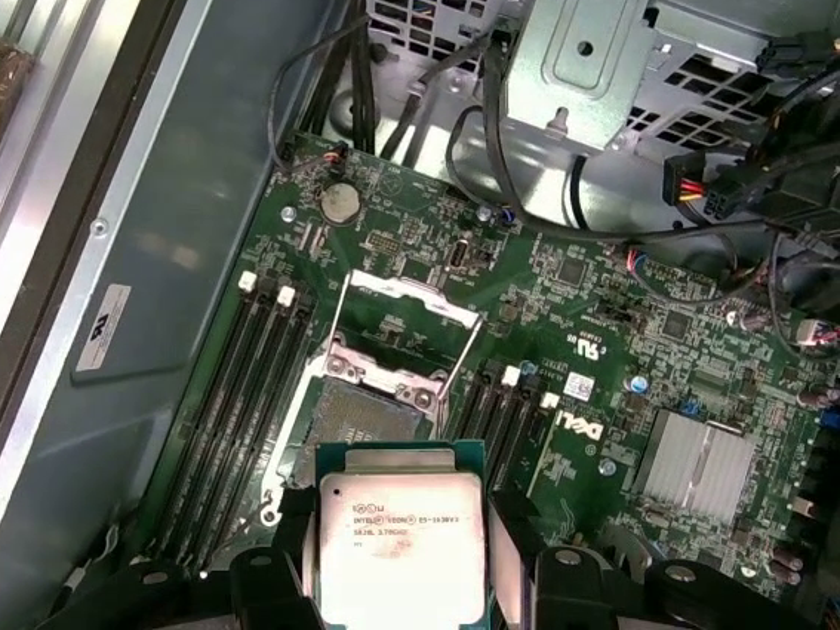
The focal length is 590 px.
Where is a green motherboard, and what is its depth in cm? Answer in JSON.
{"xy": [575, 363], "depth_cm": 29.5}
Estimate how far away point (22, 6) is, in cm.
35.1
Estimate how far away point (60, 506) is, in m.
0.217
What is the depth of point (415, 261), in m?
0.302
